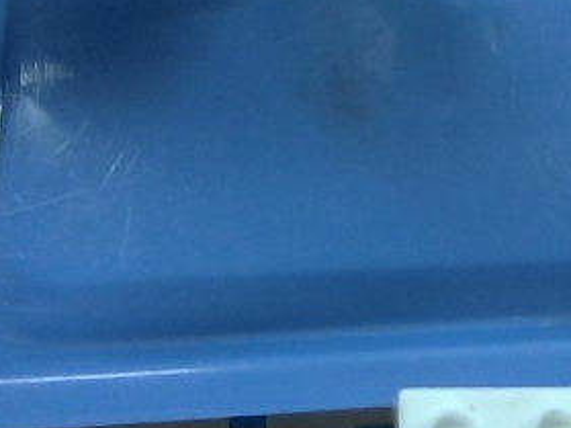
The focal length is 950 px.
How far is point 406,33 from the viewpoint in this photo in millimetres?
313

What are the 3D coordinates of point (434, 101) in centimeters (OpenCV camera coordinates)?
(4.8, -3.7, 30.6)

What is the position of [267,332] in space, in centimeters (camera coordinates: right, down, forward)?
(-0.5, 3.5, 28.9)

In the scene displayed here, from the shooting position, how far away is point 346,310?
0.290 meters

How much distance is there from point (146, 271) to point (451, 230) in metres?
0.093

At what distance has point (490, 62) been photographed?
0.309 metres

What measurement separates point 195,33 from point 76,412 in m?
0.125

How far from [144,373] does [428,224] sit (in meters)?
0.096

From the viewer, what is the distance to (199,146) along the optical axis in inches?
12.00

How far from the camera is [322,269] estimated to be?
11.56 inches

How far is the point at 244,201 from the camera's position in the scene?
30.0cm

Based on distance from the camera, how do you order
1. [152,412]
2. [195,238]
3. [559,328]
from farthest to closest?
1. [195,238]
2. [559,328]
3. [152,412]

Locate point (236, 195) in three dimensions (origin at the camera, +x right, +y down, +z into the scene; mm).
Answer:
(-15, -6, 300)

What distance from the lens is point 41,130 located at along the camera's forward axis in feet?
1.009

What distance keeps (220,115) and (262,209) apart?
0.034 m

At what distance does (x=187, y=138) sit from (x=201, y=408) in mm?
90

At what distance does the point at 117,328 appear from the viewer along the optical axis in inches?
11.45

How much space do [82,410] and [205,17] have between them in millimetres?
131

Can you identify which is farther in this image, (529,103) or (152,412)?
(529,103)

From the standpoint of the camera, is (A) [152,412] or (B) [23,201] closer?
(A) [152,412]

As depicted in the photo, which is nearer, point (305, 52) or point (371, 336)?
point (371, 336)

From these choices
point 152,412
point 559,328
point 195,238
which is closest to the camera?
point 152,412

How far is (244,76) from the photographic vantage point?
1.019 feet
